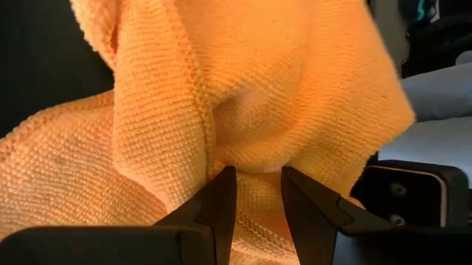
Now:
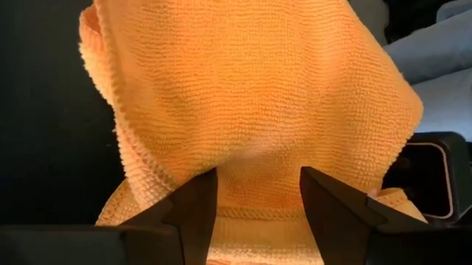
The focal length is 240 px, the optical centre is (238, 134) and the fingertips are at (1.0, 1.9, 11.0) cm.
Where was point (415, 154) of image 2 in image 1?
[411, 181]
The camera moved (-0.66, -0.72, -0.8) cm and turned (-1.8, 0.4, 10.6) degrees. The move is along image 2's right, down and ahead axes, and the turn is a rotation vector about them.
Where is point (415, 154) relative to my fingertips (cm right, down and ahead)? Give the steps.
Match in image 1: (411, 181)
Lens distortion: small
With the camera's turn undone = (411, 181) rotated by (1.8, -0.4, -10.6) degrees = (413, 141)
Shift in y = 141 - 154 = -13 px
Pixels from centre = 141 - 134 = 7 px
Depth = (focal length * move down - pixels from centre * move ahead) / shift = (240 * (-0.72) - 7 * (-0.8)) / (-13) = (-172.8 - (-5.6)) / (-13) = -167.2 / (-13) = 12.9 cm
Right of the camera ≈ 9.7 cm
Down from the camera ≈ 1.1 cm
From the fingertips = (right, down, depth) - fingertips = (9.7, 1.1, 12.9) - (1.0, 1.9, 11.0) = (8.7, -0.8, 1.9) cm
Would closing now pinch that exact spot? no
